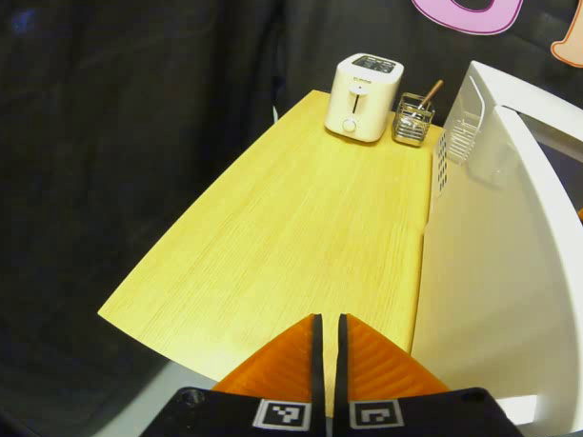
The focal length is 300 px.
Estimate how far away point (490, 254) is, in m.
0.208
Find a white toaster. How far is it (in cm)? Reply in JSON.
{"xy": [365, 84], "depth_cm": 53.4}
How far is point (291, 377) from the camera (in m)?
0.083
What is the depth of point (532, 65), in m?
0.573
